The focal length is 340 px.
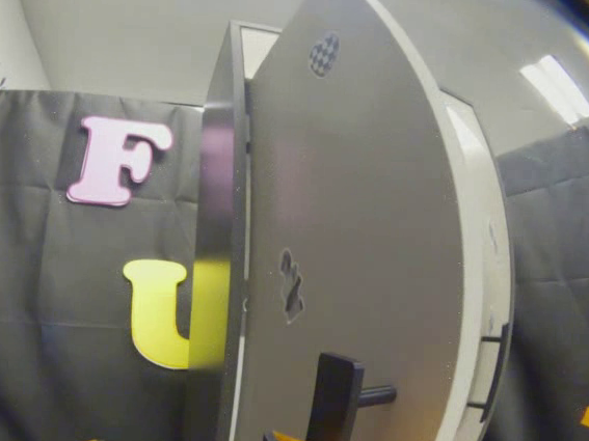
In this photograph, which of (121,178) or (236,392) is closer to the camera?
(236,392)

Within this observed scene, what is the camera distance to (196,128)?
1148 millimetres

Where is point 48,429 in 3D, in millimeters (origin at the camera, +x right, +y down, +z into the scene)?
(-596, 618, 517)

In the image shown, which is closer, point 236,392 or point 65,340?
point 236,392

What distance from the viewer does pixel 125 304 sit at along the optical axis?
2.605 feet

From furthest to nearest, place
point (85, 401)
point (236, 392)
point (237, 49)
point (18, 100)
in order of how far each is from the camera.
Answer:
point (18, 100) > point (85, 401) > point (237, 49) > point (236, 392)

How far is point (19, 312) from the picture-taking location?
0.597 meters

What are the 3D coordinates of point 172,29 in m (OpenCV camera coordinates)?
(-0.661, -1.565, 1.881)

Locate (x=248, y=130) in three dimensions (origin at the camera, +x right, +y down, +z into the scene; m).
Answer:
(-0.056, -0.144, 0.451)

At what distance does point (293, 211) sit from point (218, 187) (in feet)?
0.705

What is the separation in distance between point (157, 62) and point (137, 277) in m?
2.164

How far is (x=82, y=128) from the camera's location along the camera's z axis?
0.909 m

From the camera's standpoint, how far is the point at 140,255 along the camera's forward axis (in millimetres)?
877

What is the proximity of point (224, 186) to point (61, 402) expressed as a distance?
2.516ft

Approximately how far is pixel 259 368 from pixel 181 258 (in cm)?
68.7

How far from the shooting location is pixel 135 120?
1.028 meters

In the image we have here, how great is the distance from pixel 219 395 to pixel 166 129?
39.94 inches

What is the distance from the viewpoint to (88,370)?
0.658m

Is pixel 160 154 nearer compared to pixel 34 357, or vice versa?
pixel 34 357

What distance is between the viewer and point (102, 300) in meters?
0.760

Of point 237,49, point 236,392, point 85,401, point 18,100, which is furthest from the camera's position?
point 18,100

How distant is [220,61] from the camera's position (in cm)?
57.5

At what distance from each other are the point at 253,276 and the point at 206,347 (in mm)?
180
